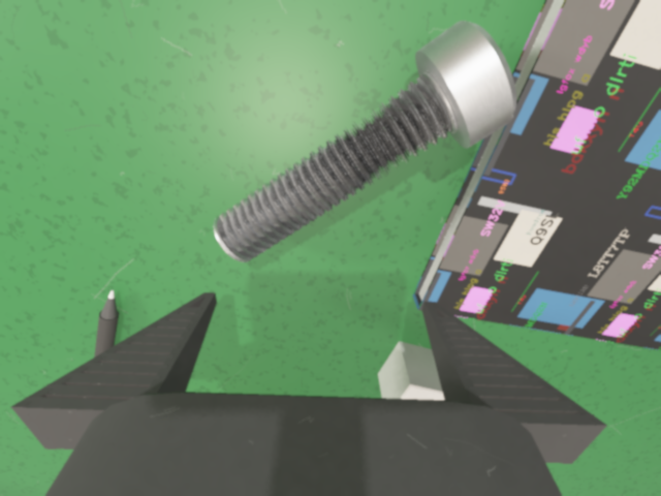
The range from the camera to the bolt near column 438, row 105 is 9.0 cm.
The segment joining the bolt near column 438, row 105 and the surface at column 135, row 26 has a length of 9.3 cm.
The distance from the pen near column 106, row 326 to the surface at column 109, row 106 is 9.7 cm.
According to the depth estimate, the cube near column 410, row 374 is 15.1 cm from the camera.
